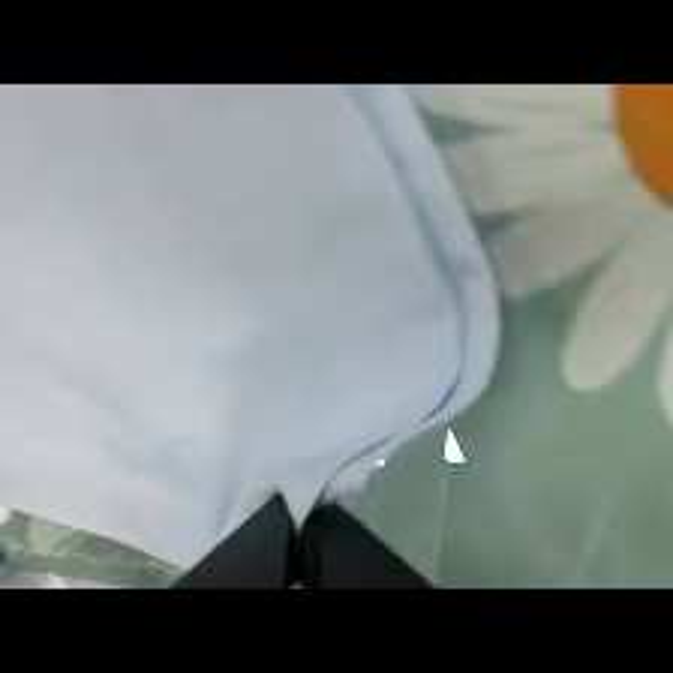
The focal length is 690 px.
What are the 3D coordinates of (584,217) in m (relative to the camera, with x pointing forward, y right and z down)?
(0.126, 0.054, -0.029)

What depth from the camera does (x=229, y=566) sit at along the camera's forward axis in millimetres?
139

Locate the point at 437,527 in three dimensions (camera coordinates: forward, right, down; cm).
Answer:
(21.1, 4.5, 4.7)

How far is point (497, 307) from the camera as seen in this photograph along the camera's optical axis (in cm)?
15.3

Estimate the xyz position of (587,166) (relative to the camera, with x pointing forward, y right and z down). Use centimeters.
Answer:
(12.0, 5.1, -3.6)

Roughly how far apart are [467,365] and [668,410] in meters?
0.04

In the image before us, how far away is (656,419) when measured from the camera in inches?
5.87

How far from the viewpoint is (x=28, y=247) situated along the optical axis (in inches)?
8.81

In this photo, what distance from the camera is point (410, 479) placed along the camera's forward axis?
0.20 meters

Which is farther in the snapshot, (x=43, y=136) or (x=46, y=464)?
(x=46, y=464)

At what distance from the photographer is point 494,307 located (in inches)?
6.03

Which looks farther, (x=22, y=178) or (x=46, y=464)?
(x=46, y=464)

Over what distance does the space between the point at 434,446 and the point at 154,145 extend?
10.8 centimetres

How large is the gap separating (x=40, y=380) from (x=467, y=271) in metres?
0.19

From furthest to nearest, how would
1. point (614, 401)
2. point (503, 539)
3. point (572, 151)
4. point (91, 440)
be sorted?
point (91, 440), point (503, 539), point (614, 401), point (572, 151)

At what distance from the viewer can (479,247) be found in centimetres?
14.5

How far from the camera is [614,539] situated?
6.99 inches

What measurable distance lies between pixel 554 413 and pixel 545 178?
2.40 inches

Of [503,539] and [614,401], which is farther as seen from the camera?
[503,539]

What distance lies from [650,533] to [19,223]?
20.0 centimetres

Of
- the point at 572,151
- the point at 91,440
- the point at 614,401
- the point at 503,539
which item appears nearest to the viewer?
the point at 572,151

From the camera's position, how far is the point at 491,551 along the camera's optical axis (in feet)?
0.67

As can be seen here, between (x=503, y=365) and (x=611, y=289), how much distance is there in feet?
0.11
